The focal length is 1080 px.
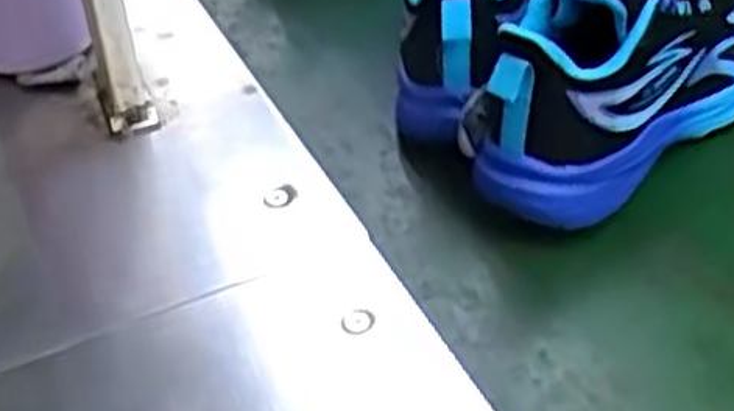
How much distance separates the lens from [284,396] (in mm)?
521

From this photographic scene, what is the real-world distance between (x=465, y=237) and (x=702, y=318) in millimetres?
136

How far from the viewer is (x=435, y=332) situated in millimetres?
555

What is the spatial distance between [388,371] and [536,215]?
0.130 meters

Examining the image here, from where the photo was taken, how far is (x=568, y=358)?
54.1 centimetres

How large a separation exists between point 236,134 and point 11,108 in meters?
0.163

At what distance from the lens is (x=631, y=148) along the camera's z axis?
0.603 m

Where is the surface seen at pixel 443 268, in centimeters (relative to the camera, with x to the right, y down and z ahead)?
(4.2, 3.5, 59.5)

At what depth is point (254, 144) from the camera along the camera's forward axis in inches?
25.54

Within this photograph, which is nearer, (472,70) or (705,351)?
(705,351)

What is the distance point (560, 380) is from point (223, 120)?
272mm

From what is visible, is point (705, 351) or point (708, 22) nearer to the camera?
point (705, 351)

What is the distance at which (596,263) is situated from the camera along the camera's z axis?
58.8cm

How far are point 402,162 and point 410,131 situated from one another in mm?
21

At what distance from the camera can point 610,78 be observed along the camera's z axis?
22.42 inches

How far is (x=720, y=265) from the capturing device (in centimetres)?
58.8

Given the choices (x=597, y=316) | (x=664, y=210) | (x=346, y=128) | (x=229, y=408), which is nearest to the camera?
(x=229, y=408)

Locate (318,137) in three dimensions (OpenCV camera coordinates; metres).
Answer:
(-0.031, -0.043, 0.690)

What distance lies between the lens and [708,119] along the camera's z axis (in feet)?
2.152

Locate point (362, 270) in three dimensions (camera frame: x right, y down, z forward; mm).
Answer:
(-3, 34, 562)

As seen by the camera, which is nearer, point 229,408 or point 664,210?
point 229,408

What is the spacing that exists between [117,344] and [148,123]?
0.597ft

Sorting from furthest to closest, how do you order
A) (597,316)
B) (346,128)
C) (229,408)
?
(346,128) > (597,316) > (229,408)
